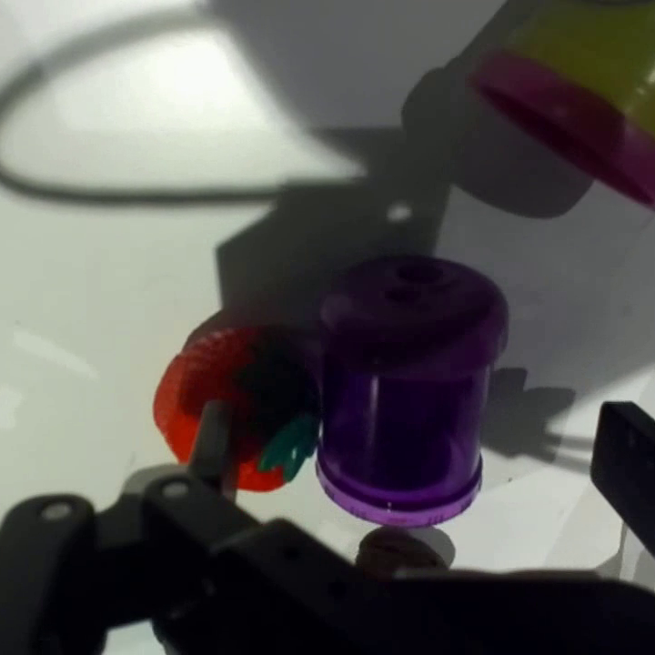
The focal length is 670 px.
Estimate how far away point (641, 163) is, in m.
0.12
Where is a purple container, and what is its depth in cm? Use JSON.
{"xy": [413, 310], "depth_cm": 15.0}
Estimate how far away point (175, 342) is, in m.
0.20
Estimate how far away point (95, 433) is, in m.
0.22
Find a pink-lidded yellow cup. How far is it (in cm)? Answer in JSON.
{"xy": [623, 75], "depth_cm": 11.5}
